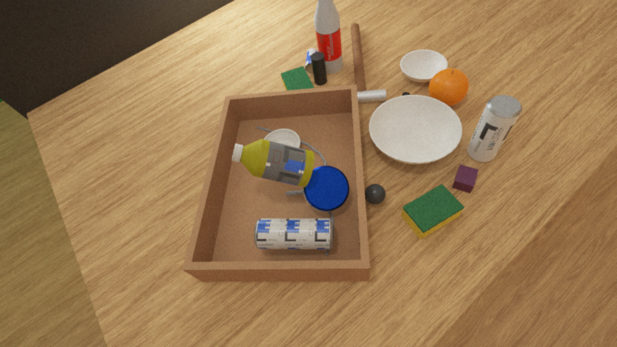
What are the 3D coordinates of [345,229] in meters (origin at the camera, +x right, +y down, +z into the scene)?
(0.068, 0.104, 0.584)

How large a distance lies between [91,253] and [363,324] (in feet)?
1.804

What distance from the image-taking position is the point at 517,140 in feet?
2.091

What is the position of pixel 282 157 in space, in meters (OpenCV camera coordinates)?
(-0.044, -0.027, 0.530)

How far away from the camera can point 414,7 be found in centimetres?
93.5

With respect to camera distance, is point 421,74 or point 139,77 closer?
point 421,74

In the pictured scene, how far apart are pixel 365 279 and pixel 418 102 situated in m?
0.397

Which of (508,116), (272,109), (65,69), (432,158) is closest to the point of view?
(508,116)

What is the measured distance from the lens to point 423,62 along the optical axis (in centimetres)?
79.1

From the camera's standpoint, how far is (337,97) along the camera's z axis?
0.702 metres

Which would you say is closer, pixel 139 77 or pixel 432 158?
pixel 432 158

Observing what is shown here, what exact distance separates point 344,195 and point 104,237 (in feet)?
1.658

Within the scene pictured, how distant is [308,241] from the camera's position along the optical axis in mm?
527

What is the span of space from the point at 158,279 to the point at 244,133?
359 mm

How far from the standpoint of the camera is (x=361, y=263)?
47.4cm

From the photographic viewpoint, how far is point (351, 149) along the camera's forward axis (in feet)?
2.238

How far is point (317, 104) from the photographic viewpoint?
28.49 inches

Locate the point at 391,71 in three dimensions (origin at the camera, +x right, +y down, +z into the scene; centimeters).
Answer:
(21.1, -25.8, 80.0)

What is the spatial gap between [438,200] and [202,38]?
2.869ft

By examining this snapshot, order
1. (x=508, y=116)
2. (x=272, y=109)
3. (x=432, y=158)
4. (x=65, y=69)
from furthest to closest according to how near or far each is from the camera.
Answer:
1. (x=65, y=69)
2. (x=272, y=109)
3. (x=432, y=158)
4. (x=508, y=116)

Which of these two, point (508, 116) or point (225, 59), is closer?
point (508, 116)

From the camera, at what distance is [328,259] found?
0.558 meters

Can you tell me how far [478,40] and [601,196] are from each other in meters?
0.963
